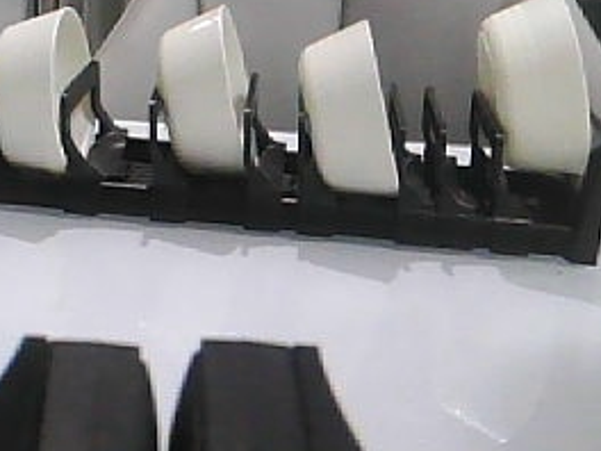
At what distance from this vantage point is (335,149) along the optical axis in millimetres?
690

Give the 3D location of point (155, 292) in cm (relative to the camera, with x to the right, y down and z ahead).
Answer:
(-8.0, 3.7, 61.5)

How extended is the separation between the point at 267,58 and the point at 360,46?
1.177ft

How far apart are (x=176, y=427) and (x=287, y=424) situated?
17 millimetres

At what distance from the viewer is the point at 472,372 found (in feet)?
1.867

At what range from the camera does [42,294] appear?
0.598 meters

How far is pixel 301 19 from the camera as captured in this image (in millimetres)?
1048

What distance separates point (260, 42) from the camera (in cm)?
103.5

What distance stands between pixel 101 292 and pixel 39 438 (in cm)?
52.1

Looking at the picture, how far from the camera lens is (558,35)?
2.232 feet

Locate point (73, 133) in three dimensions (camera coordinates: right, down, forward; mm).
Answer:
(-150, -61, 727)

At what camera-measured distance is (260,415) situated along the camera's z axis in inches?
3.99

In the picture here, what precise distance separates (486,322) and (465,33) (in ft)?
1.532

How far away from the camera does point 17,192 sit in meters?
0.707

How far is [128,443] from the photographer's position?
0.096m

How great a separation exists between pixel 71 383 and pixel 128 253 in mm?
562

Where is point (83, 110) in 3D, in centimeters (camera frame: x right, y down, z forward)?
(-14.9, -7.9, 75.5)

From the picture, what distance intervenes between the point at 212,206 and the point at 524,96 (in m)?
0.199
